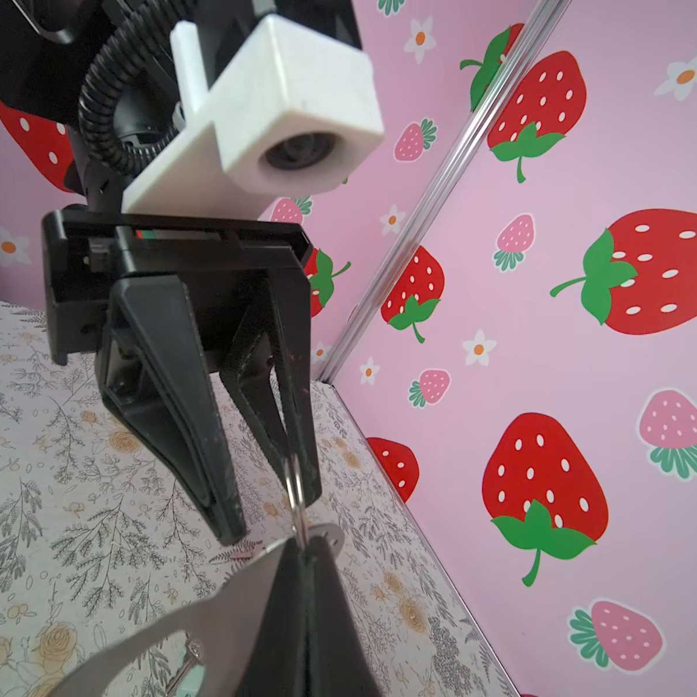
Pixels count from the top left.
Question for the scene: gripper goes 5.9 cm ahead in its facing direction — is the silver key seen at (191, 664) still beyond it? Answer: Yes.
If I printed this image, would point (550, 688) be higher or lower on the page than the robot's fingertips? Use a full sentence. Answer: In the image, point (550, 688) appears lower than the robot's fingertips.
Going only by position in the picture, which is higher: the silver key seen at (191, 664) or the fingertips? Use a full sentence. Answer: The fingertips are higher in the picture.
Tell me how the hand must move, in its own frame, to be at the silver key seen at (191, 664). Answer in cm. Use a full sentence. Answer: In the gripper frame, the offset from the fingertips to the silver key seen at (191, 664) is 9.9 cm to the left, 30.6 cm down and 12.5 cm forward.
